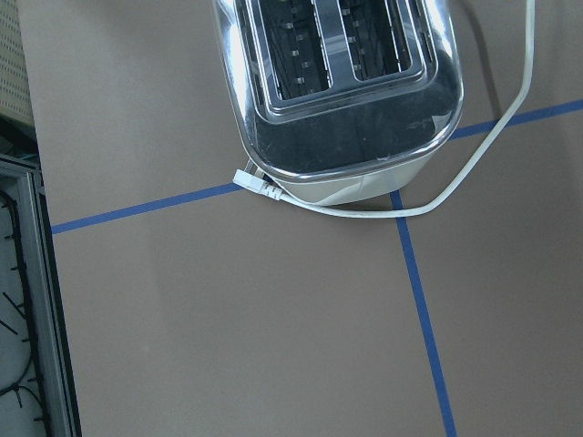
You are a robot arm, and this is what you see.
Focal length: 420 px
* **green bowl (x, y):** not visible
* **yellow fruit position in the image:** not in frame
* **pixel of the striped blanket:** not found
